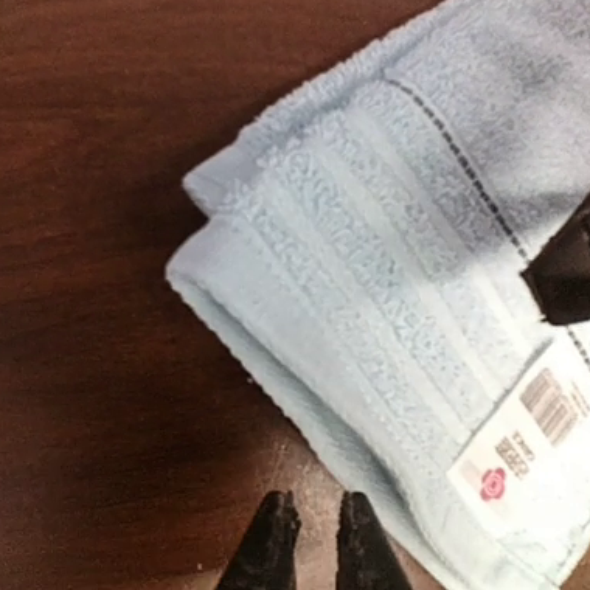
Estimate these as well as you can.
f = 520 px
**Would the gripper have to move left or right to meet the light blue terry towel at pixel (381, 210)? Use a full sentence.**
To reach the light blue terry towel at pixel (381, 210), the hand has to go right.

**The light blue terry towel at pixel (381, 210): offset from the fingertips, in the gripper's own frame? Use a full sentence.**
You'd move 1.4 centimeters to the right, 4.6 centimeters up and 4.6 centimeters forward.

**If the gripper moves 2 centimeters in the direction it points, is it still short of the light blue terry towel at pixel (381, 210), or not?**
yep

